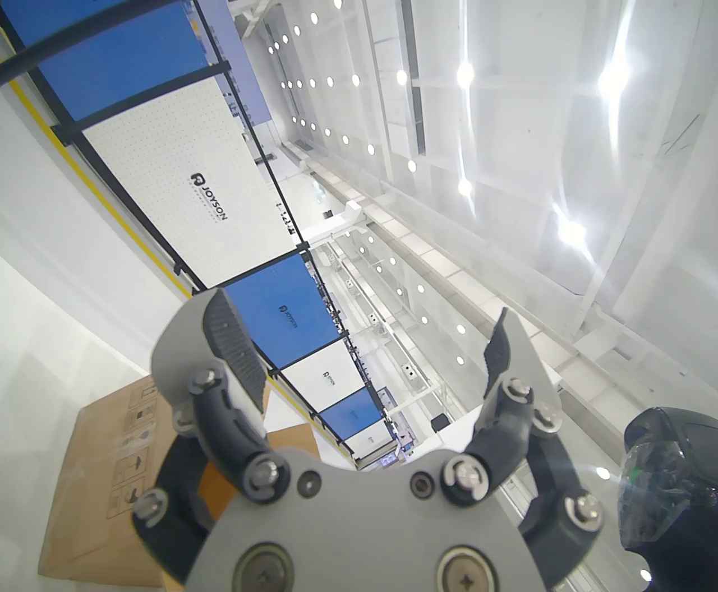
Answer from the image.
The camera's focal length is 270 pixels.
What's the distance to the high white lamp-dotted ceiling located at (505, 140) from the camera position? 4.627 m.
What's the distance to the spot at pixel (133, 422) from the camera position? 0.356 m.
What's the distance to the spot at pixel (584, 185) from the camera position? 3.964 m.
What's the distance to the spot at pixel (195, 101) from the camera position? 1.755 m.
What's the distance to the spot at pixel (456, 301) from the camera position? 6.771 m.
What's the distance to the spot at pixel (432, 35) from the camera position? 4.632 m.
